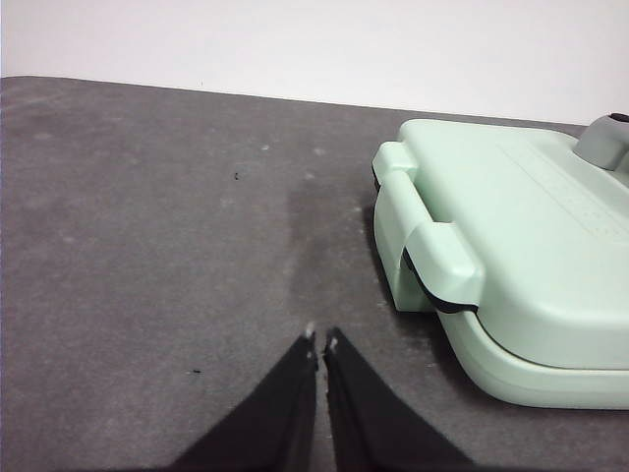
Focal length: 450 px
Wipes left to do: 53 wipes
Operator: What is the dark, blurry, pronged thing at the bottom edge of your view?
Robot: It is the end of your own gripper.
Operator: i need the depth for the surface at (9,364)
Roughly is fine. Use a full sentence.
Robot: The depth of the surface at (9,364) is 24 cm.
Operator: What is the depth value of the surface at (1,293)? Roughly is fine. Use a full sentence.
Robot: The distance from the camera to the surface at (1,293) is 28 cm.
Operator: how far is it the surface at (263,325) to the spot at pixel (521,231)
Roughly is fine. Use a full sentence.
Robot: The spot at pixel (521,231) lies at a distance from the surface at (263,325) of about 16 cm.
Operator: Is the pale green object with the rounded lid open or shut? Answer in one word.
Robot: Shut
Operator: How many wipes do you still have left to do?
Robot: I have 53 wipes left to do.
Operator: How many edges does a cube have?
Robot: Twelve edges
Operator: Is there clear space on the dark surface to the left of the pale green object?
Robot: Yes, the dark surface to its left is clear.
